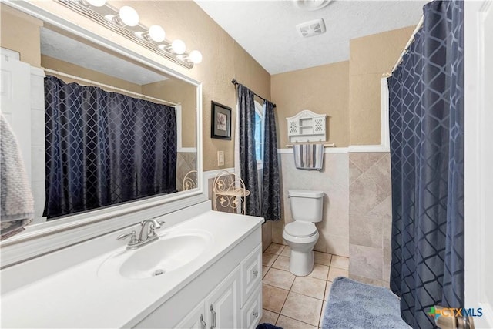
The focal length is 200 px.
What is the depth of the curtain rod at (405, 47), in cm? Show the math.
Edges: (423, 19), (384, 77)
Physical size ≈ 40.1 cm
Size in pixels = sqrt((423 - 384)^2 + (77 - 19)^2) = 70 px
Distance from the camera = focal length * physical size / size in pixels = 200 * 40.1 / 70 = 114.6 cm
